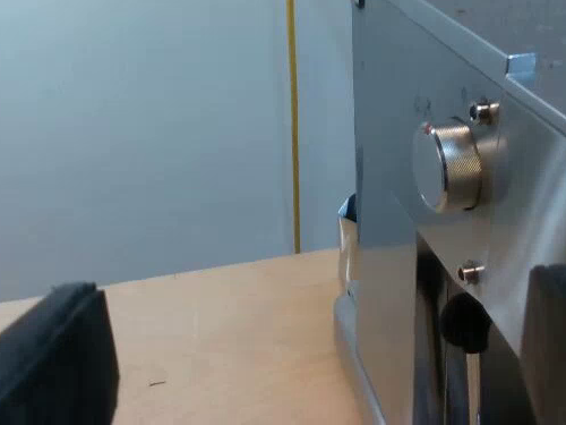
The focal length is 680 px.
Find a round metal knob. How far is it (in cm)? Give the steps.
Location: (445, 158)
Edge pixels: (442, 126), (453, 210)
Size in the image = √((453 - 442)² + (210 - 126)²) = 85 px
Actual size ≈ 3.4 cm
Depth = focal length × actual size / size in the image = 680 × 3.4 / 85 = 27.2 cm
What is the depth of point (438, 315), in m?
0.35
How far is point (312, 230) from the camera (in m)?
1.24
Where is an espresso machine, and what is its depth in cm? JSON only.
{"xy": [503, 51], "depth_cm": 23.5}
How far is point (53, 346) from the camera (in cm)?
9.3
